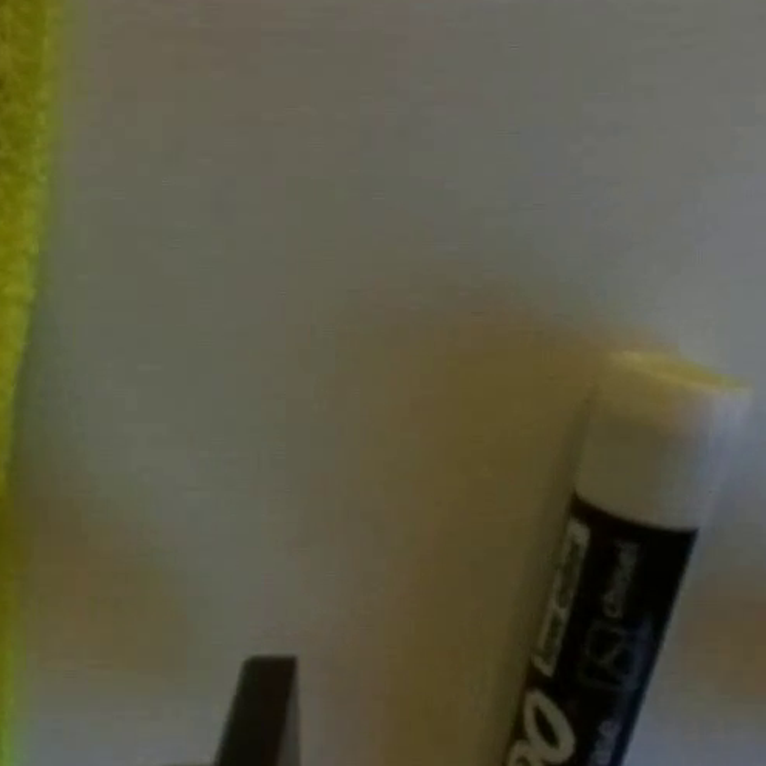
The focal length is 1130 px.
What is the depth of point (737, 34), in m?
0.140
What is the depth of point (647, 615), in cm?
15.4
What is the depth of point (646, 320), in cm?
15.3
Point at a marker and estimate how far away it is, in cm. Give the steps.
Location: (669, 413)
Opposite edges: (535, 634), (650, 673)
Span in the image = sqrt((650 - 535)^2 + (673 - 634)^2) = 121 px
Actual span: about 1.7 cm
Distance = focal length * actual span / span in the image = 1130 * 1.7 / 121 = 15.9 cm
